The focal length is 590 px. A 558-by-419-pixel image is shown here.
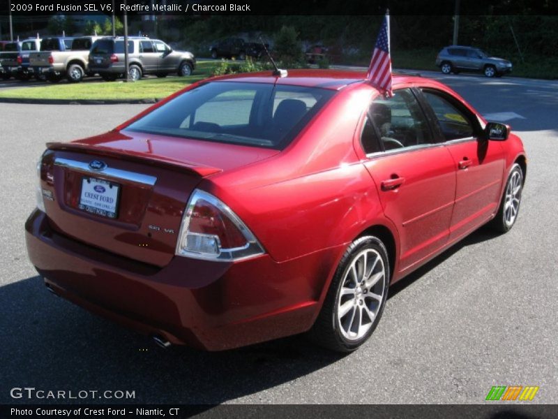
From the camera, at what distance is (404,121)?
413 centimetres

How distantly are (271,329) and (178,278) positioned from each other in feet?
1.88

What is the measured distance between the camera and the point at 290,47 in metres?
28.6

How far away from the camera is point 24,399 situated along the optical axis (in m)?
2.97

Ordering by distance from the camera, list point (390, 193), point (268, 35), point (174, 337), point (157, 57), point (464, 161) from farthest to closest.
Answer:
point (268, 35), point (157, 57), point (464, 161), point (390, 193), point (174, 337)

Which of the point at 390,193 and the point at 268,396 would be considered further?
the point at 390,193

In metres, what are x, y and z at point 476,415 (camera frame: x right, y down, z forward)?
(1.00, 1.03, 2.97)

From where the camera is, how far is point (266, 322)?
295 cm

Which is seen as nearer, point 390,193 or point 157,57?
point 390,193

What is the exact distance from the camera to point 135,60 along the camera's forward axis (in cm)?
2591

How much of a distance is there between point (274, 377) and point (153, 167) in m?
1.32

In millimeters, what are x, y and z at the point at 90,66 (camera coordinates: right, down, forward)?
(-8212, -6209, 25656)

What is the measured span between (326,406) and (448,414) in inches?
24.3

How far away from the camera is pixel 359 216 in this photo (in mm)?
3322

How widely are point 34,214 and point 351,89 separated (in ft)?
6.91

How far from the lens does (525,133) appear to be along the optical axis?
1322 cm

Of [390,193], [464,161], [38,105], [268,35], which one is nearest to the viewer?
[390,193]

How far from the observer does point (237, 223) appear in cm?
277

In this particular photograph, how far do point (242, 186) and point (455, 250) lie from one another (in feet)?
10.4

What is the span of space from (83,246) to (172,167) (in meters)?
0.73

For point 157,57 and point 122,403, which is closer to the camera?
point 122,403

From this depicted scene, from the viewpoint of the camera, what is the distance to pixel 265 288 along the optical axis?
287cm

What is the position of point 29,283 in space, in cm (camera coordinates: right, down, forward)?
(-183, 54, 434)
